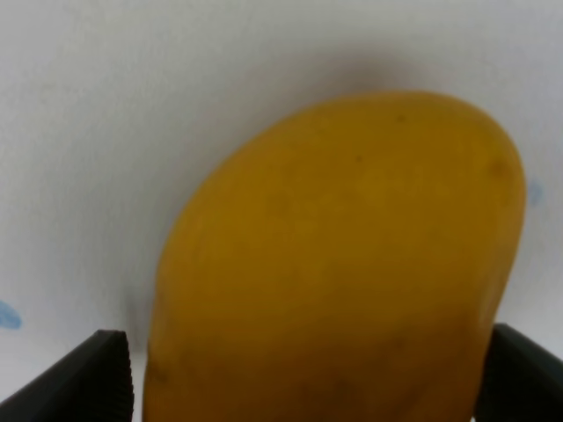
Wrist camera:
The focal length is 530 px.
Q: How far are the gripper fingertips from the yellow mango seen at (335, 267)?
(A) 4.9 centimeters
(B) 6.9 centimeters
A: (A)
